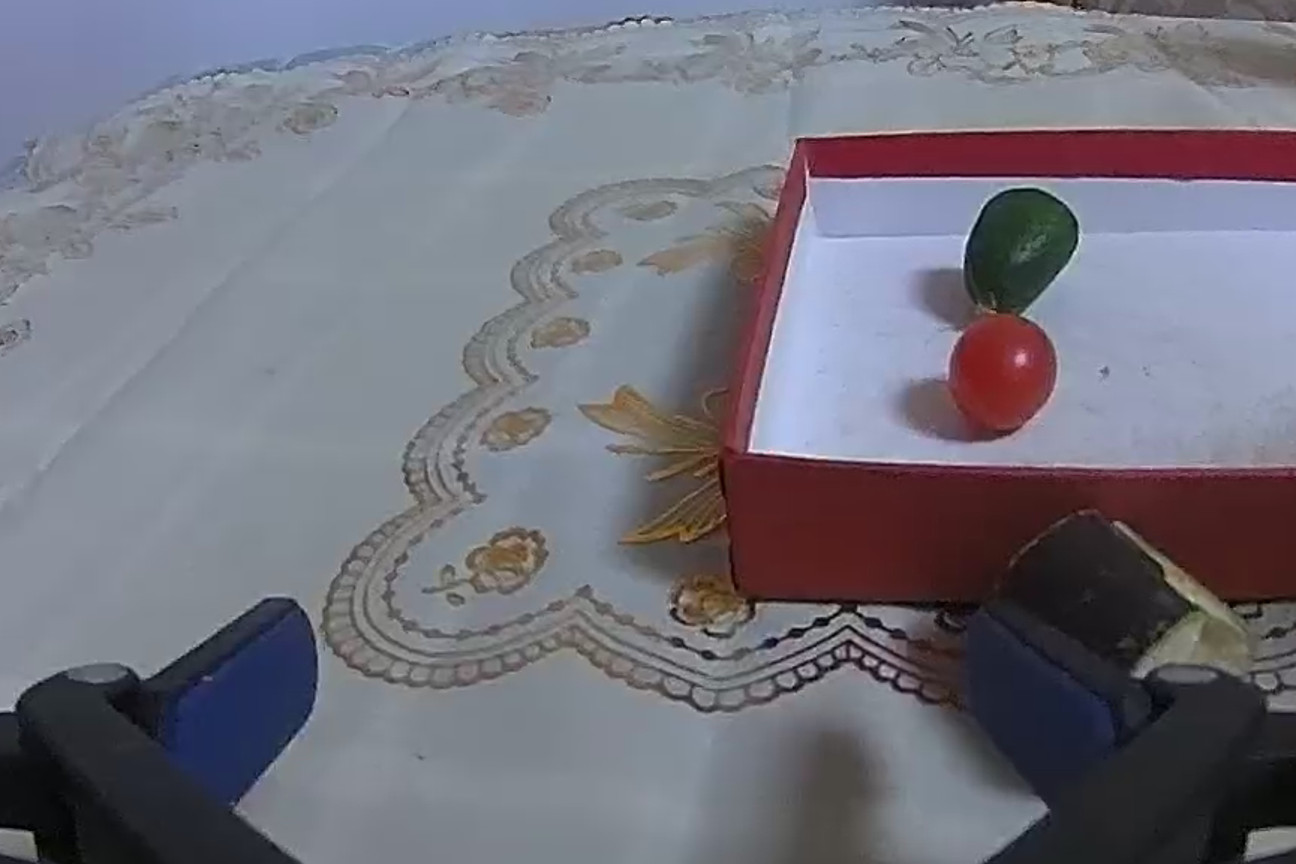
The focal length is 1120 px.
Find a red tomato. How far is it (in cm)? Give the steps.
Location: (1001, 372)
Edge pixels: (975, 423), (1027, 320)
Apparent size = sqrt((1027 - 975)^2 + (423 - 320)^2) = 115 px
Actual size: about 2.7 cm
Depth = focal length * actual size / apparent size = 1120 * 2.7 / 115 = 26.3 cm
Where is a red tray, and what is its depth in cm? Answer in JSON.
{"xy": [1292, 324], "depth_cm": 28.4}
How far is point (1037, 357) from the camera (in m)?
0.251
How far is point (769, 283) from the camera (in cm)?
27.5
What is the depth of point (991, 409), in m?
0.251
